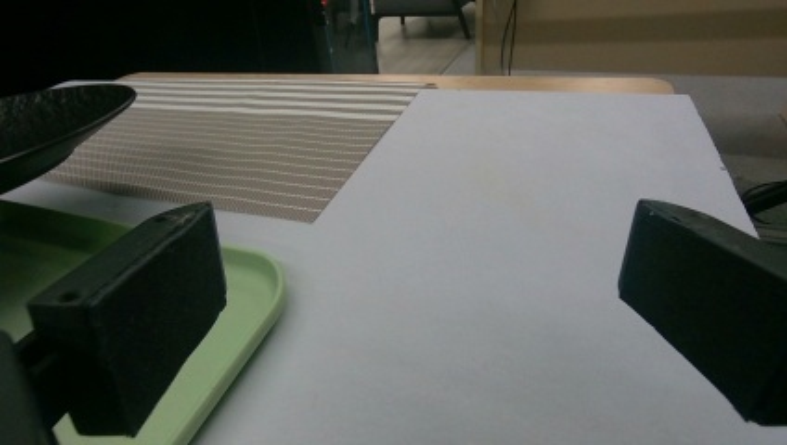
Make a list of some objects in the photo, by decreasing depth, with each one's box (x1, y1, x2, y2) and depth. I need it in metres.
dark chair: [0, 0, 329, 96]; 1.031 m
striped woven placemat: [43, 78, 429, 222]; 0.341 m
black bowl: [0, 83, 135, 193]; 0.275 m
green plastic tray: [0, 200, 284, 445]; 0.262 m

